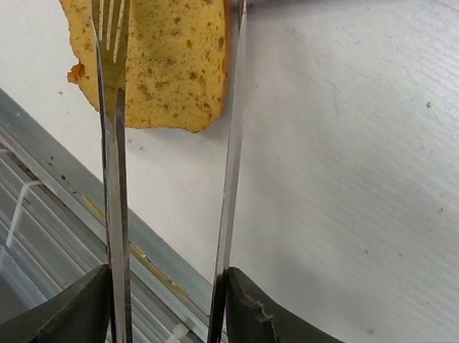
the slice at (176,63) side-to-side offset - right by 0.2 centimetres
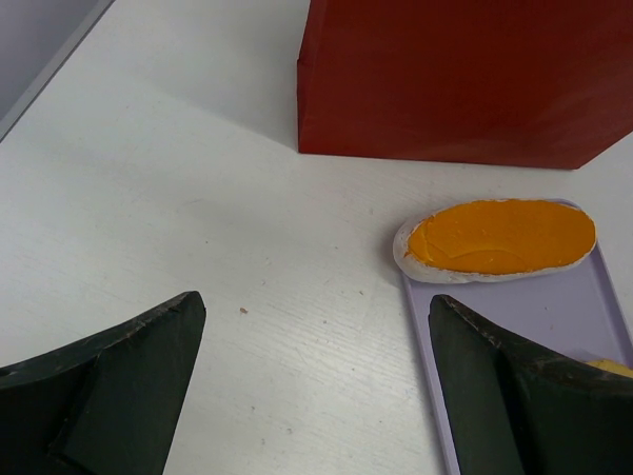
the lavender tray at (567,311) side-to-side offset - right by 24.2 centimetres
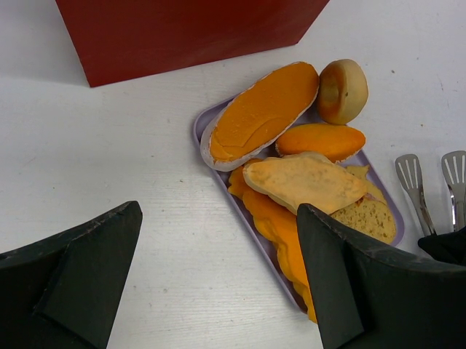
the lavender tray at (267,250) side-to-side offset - right by 5.7 centimetres
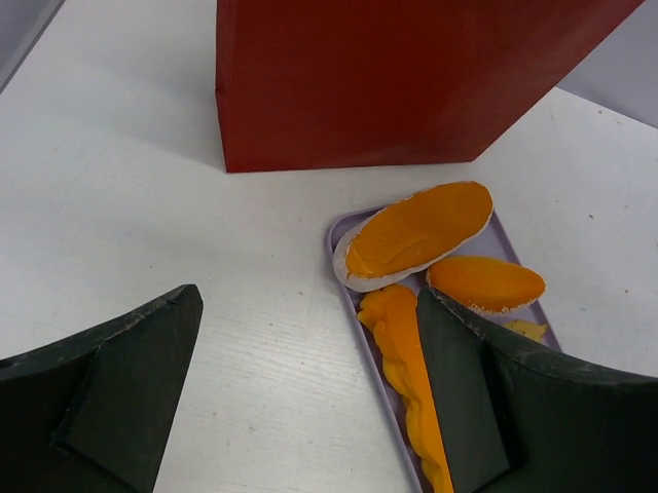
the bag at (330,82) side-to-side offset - right by 1.1 centimetres
